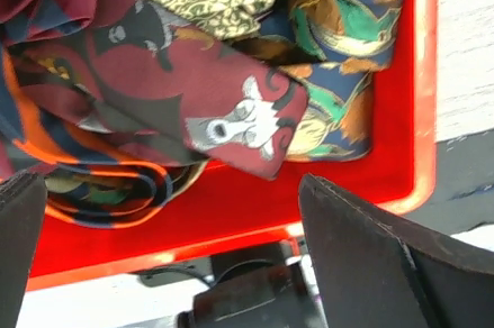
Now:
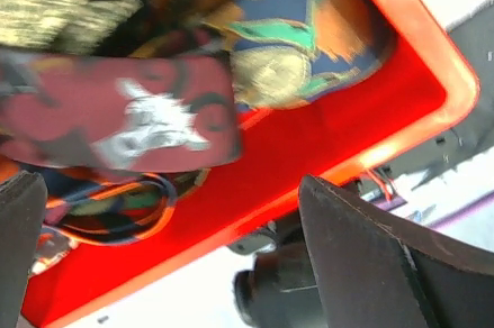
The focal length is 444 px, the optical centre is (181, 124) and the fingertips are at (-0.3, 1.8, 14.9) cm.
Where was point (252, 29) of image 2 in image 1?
[309, 90]
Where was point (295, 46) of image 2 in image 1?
[327, 116]
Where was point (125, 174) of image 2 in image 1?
[182, 156]
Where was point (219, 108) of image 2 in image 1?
[290, 133]
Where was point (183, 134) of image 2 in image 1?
[265, 141]
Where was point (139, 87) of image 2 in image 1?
[256, 88]
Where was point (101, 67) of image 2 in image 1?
[237, 59]
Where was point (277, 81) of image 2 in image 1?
[298, 136]
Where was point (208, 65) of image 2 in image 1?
[303, 97]
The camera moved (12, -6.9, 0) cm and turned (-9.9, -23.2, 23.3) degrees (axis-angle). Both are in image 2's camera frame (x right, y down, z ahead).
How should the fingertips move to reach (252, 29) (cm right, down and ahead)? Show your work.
Same point in image 1: (309, 90)
Lens distortion: small
Without the rotation = (309, 90) rotated by (9.9, 23.2, -23.3) degrees = (498, -111)
Parallax in x = 498 - 252 = 246 px
Pixels from centre = 498 - 181 = 317 px
Depth = (focal length × move right - pixels from centre × move ahead) / parallax = (444 × 12 - 317 × 0) / 246 = (5328 - 0) / 246 = 5328 / 246 = 21.7 cm
Right of the camera = (x - centre x) × depth / focal length = (252 - 181) × 21.7 / 444 = 3.5 cm
Down from the camera = (y - centre y) × depth / focal length = (29 - 124) × 21.7 / 444 = -4.6 cm
From the fingertips = (right, down, depth) - fingertips = (3.5, -4.6, 21.7) - (-0.3, 1.8, 14.9) = (3.8, -6.4, 6.8) cm
Between the fingers? no
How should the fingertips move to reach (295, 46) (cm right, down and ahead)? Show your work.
Same point in image 1: (327, 116)
Lens distortion: small
Without the rotation = (327, 116) rotated by (9.9, 23.2, -23.3) degrees = (537, -92)
Parallax in x = 537 - 295 = 242 px
Pixels from centre = 537 - 181 = 356 px
Depth = (focal length × move right - pixels from centre × move ahead) / parallax = (444 × 12 - 356 × 0) / 242 = (5328 - 0) / 242 = 5328 / 242 = 22.0 cm
Right of the camera = (x - centre x) × depth / focal length = (295 - 181) × 22.0 / 444 = 5.6 cm
Down from the camera = (y - centre y) × depth / focal length = (46 - 124) × 22.0 / 444 = -3.9 cm
From the fingertips = (right, down, depth) - fingertips = (5.6, -3.9, 22.0) - (-0.3, 1.8, 14.9) = (5.9, -5.7, 7.1) cm
Between the fingers? no
